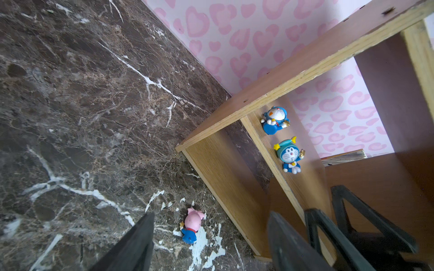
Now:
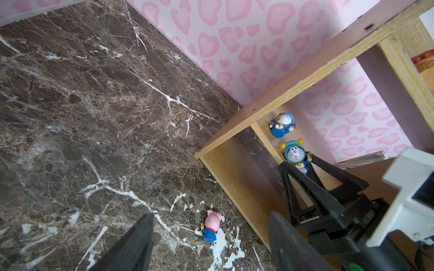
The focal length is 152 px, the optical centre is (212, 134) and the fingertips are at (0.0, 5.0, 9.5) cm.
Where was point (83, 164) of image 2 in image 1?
[28, 157]
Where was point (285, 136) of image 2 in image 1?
[278, 133]
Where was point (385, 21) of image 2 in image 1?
[414, 3]
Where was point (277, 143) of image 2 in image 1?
[268, 140]
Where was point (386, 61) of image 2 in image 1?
[406, 55]
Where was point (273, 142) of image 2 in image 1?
[264, 139]
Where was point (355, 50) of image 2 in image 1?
[373, 37]
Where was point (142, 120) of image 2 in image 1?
[114, 105]
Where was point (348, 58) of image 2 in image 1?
[363, 47]
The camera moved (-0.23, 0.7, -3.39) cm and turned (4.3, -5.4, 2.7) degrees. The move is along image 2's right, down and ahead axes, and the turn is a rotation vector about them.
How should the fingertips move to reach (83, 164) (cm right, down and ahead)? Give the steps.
Same point in image 1: (28, 157)
Lens distortion: small
Without the rotation = (28, 157) rotated by (-4.3, 5.4, -2.7) degrees = (59, 174)
Disparity in x = 59 - 83 = -24 px
Pixels from centre = 59 - 212 = -153 px
Depth = (focal length * move right - pixels from centre * move ahead) / disparity = (152 * (-0.23) - (-153) * (-3.39)) / (-24) = (-34.96 - 518.67) / (-24) = -553.63 / (-24) = 23.1 cm
Right of the camera ~ -19.5 cm
Down from the camera ~ 4.2 cm
From the fingertips = (right, down, depth) - fingertips = (-19.5, 4.2, 23.1) - (0.0, 5.0, 9.5) = (-19.5, -0.8, 13.6) cm
Between the fingers? no
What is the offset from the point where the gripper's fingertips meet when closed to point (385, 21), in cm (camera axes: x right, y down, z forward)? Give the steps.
Same point in image 1: (414, 3)
Lens distortion: small
Without the rotation = (414, 3) rotated by (-4.3, 5.4, -2.7) degrees = (436, -4)
Disparity in x = 436 - 385 = 51 px
Pixels from centre = 436 - 212 = 224 px
Depth = (focal length * move right - pixels from centre * move ahead) / disparity = (152 * (-0.23) - 224 * (-3.39)) / 51 = (-34.96 - (-759.36)) / 51 = 724.4 / 51 = 14.2 cm
Right of the camera ~ 16.2 cm
Down from the camera ~ -9.9 cm
From the fingertips = (right, down, depth) - fingertips = (16.2, -9.9, 14.2) - (0.0, 5.0, 9.5) = (16.2, -14.9, 4.7) cm
Between the fingers? no
